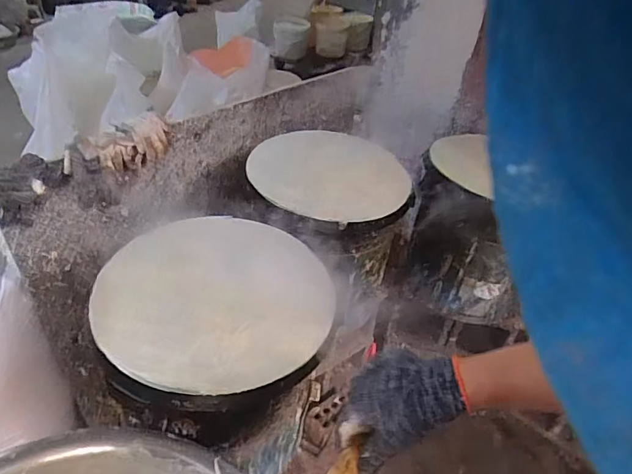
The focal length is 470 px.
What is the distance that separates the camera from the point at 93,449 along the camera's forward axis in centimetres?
60.5

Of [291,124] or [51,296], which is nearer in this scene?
[51,296]

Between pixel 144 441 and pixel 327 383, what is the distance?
39.45 inches

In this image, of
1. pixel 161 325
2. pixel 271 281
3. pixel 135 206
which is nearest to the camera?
pixel 161 325

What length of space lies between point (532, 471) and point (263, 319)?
1.221 metres

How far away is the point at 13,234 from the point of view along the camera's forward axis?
974 millimetres

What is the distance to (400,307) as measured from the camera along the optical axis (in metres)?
1.450

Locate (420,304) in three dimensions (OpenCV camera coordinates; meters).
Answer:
(0.323, 0.210, 1.448)

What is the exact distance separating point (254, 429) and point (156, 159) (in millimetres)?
669

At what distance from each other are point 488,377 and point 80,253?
3.308 feet

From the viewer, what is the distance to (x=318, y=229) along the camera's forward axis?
971 mm

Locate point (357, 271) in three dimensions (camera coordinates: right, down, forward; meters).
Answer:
(0.101, 0.084, 1.130)

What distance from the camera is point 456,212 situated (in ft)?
3.911

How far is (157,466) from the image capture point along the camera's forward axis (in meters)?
0.621

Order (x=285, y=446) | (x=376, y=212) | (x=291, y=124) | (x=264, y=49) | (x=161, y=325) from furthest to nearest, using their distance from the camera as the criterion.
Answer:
(x=264, y=49), (x=291, y=124), (x=376, y=212), (x=285, y=446), (x=161, y=325)

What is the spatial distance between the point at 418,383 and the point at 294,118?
121.0 cm

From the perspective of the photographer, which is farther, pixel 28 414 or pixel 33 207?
pixel 28 414

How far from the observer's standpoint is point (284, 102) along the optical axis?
4.770ft

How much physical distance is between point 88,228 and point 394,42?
3.702 ft

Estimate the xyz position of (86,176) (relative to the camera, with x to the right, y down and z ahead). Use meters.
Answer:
(-0.509, -0.134, 1.035)

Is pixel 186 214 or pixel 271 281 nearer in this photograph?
pixel 271 281

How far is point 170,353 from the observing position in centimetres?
66.0

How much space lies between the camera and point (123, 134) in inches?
42.25
